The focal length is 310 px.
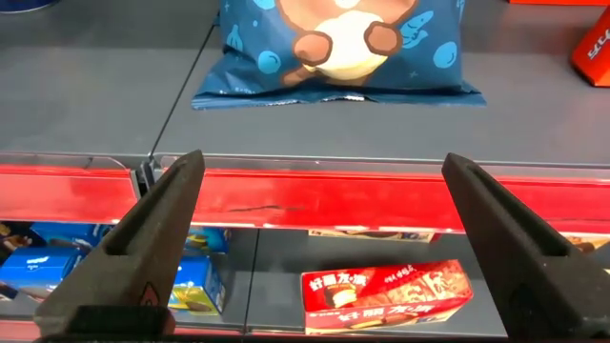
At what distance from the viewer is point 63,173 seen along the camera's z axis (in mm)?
198

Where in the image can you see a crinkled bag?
(334, 48)

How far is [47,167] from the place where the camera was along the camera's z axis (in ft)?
0.646

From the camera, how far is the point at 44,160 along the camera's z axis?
197 millimetres

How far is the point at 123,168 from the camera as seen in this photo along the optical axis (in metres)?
0.195

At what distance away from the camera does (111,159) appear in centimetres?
19.5

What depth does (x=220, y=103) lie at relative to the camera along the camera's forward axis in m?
0.224
